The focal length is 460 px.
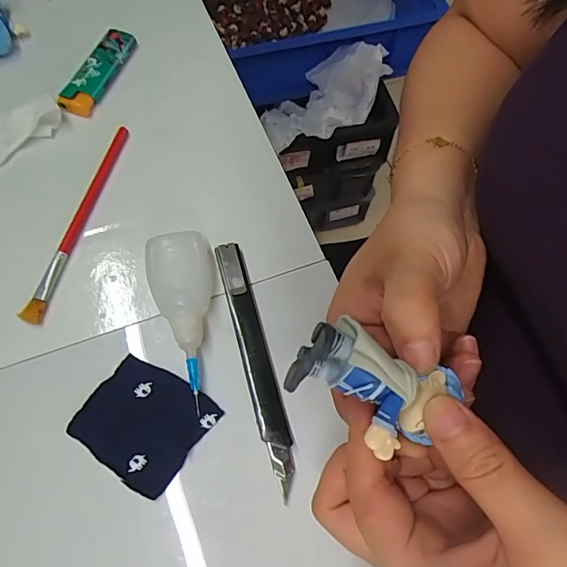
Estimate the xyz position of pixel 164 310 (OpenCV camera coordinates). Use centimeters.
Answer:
(-6.5, 1.5, 25.0)

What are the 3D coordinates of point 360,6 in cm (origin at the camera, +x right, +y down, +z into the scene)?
(17.1, -61.7, 101.8)

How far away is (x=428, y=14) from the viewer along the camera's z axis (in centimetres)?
78.9

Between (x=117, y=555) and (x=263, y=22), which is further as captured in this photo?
(x=263, y=22)

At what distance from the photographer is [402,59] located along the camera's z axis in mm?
828

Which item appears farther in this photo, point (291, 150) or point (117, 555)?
point (291, 150)

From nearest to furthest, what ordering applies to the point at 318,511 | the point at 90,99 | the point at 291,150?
the point at 318,511 → the point at 90,99 → the point at 291,150

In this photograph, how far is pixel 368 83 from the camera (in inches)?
32.39

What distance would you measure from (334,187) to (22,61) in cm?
73.9

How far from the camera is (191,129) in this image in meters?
0.330

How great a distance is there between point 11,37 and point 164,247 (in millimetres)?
215

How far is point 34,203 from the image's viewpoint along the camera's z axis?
312 millimetres

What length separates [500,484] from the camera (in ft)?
0.434

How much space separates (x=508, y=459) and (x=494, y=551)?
0.092ft

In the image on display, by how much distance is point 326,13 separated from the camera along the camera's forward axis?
0.987m

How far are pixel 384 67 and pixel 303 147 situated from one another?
19.6 centimetres

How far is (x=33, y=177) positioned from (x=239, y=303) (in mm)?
170

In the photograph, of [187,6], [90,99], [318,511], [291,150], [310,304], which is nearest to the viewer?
[318,511]

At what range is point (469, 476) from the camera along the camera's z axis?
0.454ft

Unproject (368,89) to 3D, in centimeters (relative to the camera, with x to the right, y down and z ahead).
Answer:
(15.6, -35.5, 83.7)

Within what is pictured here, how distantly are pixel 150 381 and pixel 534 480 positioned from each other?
18.8cm

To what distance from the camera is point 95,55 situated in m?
0.332
